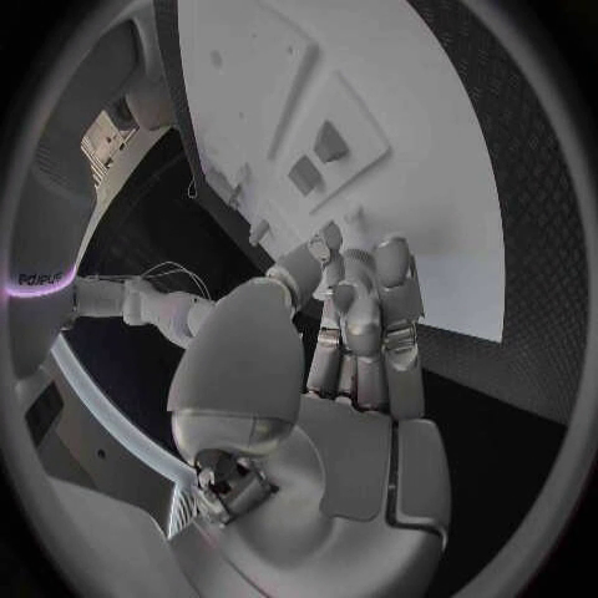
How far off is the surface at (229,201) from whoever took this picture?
about 0.259 metres
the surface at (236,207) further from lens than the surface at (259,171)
yes
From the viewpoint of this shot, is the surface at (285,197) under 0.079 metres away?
no
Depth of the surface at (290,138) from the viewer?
about 0.122 metres
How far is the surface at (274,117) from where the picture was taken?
about 0.106 metres
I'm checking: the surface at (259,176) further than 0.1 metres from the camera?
yes
